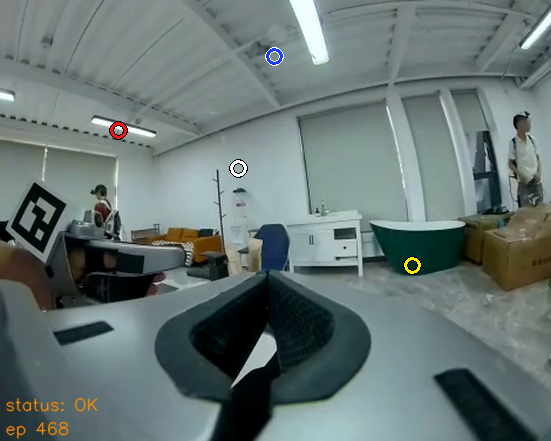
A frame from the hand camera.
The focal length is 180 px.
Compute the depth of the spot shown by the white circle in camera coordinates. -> The spot shown by the white circle sits about 3.29 m away.
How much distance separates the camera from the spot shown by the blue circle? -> Estimated at 1.66 m.
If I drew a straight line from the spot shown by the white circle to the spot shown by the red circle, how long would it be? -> Somewhere around 2.92 m.
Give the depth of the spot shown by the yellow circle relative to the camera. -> 1.88 m from the camera.
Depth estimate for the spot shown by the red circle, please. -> Approximately 2.76 m.
